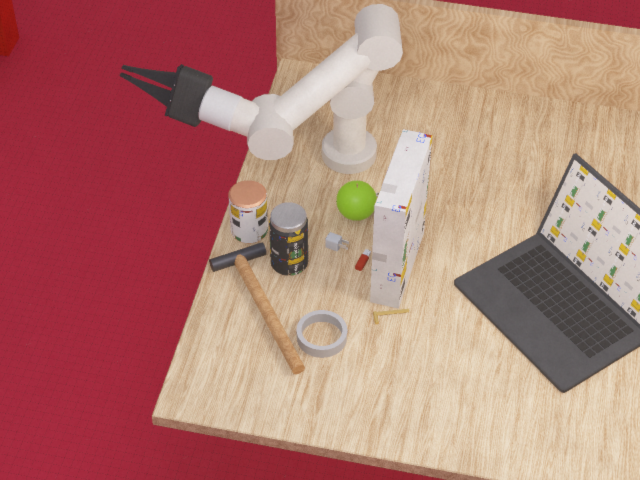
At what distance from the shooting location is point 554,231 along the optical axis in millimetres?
2766

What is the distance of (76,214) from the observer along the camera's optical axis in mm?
3737

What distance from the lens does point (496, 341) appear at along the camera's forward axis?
103.87 inches

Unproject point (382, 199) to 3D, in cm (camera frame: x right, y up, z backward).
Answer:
(11.1, 7.2, -250.8)

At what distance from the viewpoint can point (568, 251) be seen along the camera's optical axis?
274.7 cm

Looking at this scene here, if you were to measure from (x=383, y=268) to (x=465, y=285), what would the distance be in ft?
0.63

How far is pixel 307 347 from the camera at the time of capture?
102.42 inches

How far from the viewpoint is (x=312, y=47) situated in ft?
10.27

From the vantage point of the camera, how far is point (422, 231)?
9.156ft

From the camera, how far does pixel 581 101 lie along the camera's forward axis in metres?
3.08

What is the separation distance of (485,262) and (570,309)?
19.2 centimetres

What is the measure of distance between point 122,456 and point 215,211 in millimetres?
786

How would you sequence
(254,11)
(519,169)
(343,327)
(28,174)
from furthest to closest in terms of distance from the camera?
(254,11), (28,174), (519,169), (343,327)

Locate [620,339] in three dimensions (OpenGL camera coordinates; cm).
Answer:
(55.7, -18.5, -262.7)

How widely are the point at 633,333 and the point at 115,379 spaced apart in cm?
131.2

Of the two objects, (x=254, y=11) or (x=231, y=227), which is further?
(x=254, y=11)

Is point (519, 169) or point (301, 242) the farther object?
point (519, 169)
